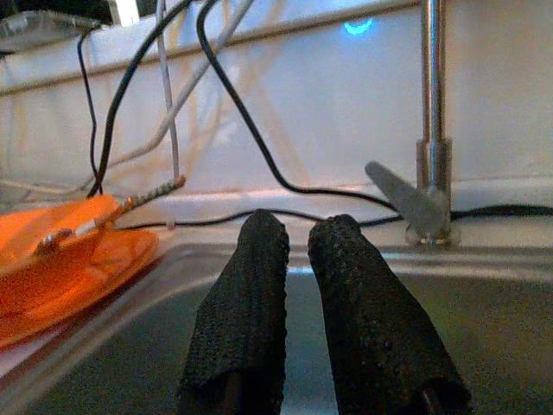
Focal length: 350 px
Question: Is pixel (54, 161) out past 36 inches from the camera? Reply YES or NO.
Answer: NO.

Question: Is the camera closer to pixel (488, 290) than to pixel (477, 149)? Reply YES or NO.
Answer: YES.

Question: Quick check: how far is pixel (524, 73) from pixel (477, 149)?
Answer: Approximately 2.8 inches.

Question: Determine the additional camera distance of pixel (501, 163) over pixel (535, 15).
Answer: Approximately 1.9 inches.

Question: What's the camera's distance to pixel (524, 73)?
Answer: Approximately 11.5 inches.

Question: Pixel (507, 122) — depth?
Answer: Approximately 12.1 inches.

